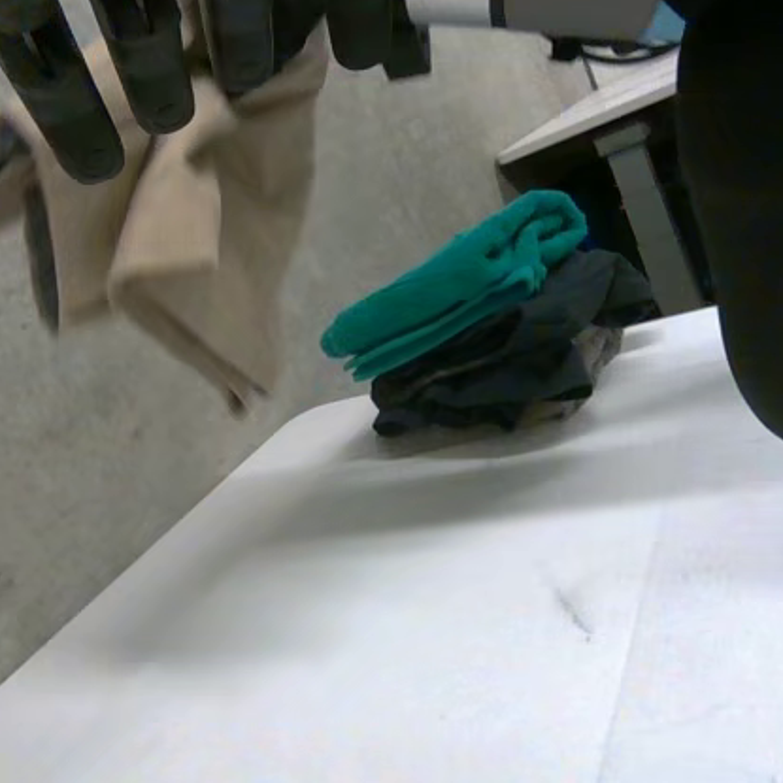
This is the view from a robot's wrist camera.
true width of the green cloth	2.4 inches
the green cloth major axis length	9.6 inches
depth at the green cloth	22.7 inches
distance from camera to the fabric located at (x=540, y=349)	22.9 inches
